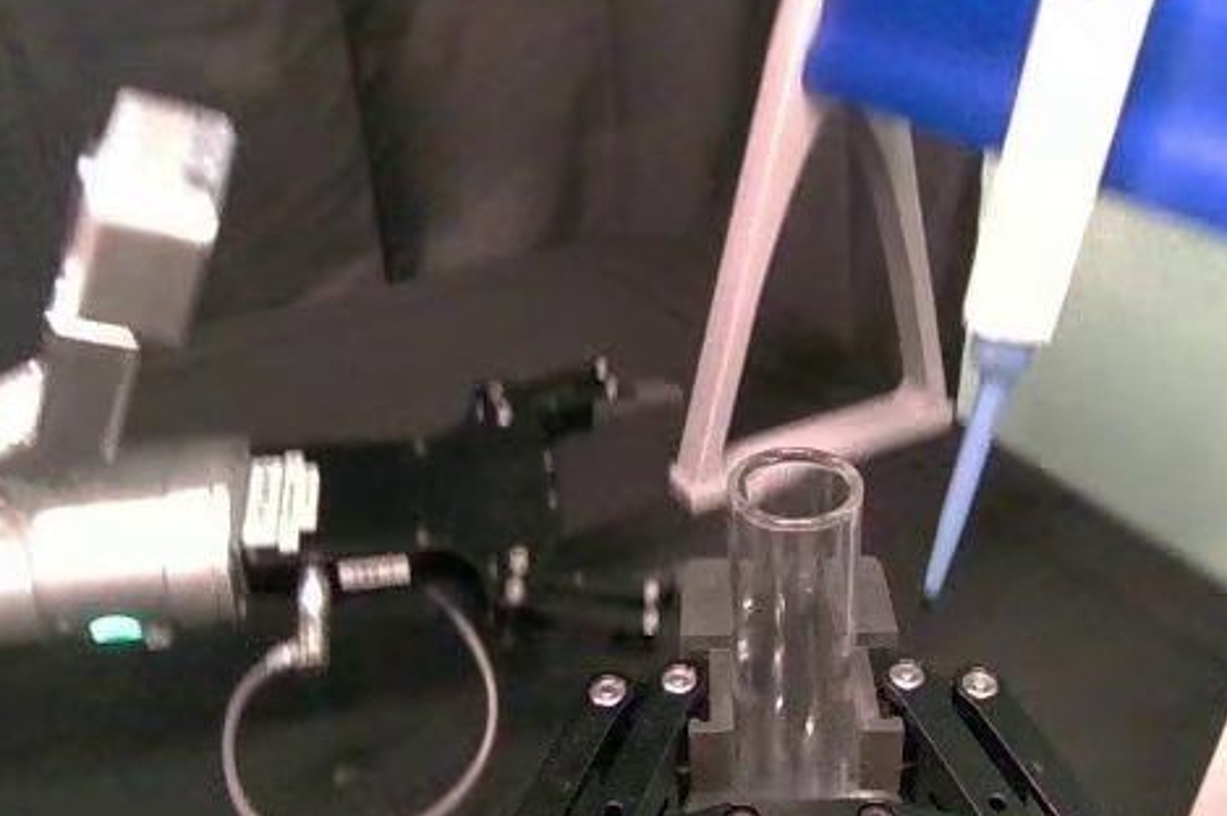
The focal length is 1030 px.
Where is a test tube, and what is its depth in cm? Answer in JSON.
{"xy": [796, 500], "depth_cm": 14.4}
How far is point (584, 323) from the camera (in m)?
0.705
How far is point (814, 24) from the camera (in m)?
0.450
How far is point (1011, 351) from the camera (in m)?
0.325
